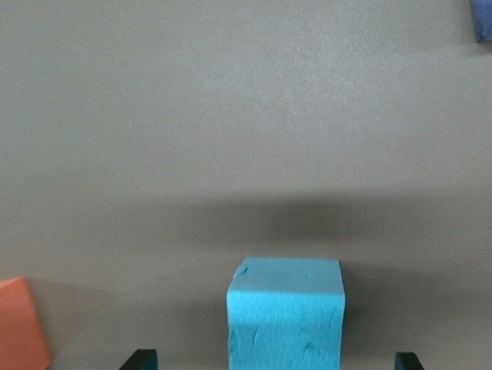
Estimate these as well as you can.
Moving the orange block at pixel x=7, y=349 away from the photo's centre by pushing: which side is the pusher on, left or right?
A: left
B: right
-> B
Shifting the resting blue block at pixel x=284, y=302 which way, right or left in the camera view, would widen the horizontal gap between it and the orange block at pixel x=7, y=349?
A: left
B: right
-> B
